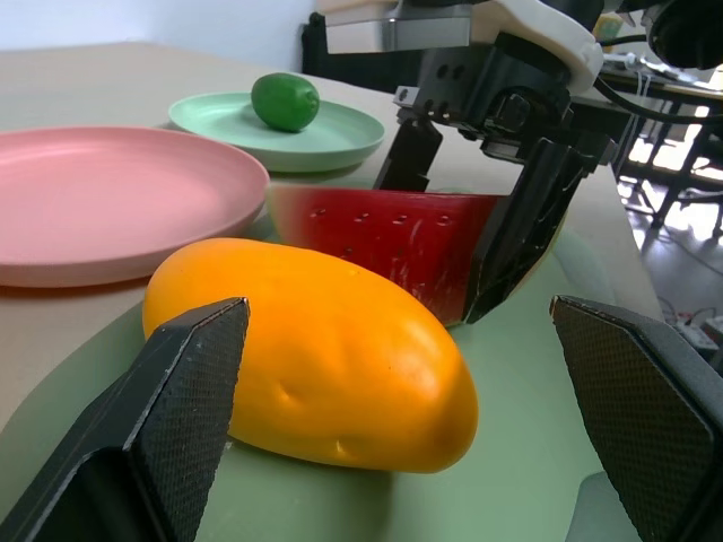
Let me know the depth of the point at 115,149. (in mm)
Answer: Close to 325mm.
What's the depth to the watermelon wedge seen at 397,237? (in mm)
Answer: It's 179mm away.
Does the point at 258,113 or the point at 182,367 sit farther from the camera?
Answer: It's the point at 258,113.
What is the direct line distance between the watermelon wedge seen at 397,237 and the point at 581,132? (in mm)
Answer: Just about 76mm.
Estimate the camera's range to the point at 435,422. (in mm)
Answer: Estimated at 110mm.
